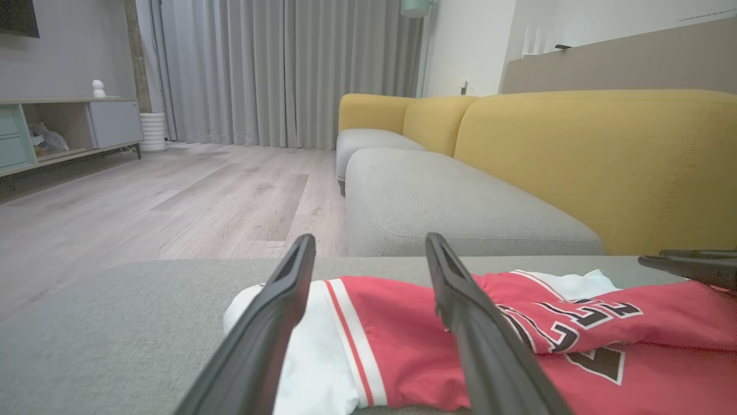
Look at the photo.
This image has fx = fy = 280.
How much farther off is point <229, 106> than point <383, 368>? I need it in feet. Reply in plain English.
The additional distance from the camera to point <229, 106>, beyond point <383, 368>, is 9.9 ft.

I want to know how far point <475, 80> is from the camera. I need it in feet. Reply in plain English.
Relative to the camera, point <475, 80> sits at a depth of 6.5 ft.

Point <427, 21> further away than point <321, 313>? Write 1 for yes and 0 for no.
1

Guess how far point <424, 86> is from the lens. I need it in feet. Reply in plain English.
From where the picture was taken, point <424, 86> is about 10.2 ft away.

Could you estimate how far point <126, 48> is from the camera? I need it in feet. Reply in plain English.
The distance between the lens and point <126, 48> is 8.1 ft.

